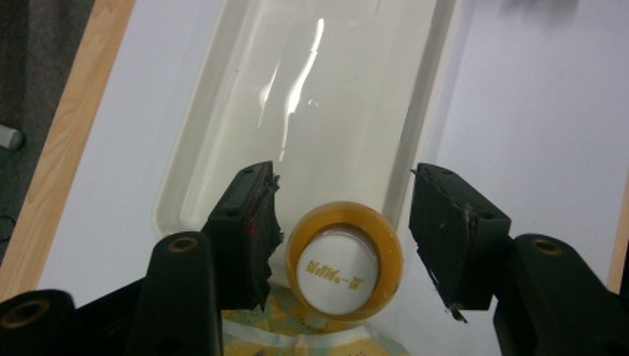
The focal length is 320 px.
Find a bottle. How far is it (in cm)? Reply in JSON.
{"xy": [344, 261], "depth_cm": 12.7}
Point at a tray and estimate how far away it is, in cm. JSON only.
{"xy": [221, 126], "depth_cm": 31.4}
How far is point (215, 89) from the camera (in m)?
0.311
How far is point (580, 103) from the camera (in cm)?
26.5
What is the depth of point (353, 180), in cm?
28.8
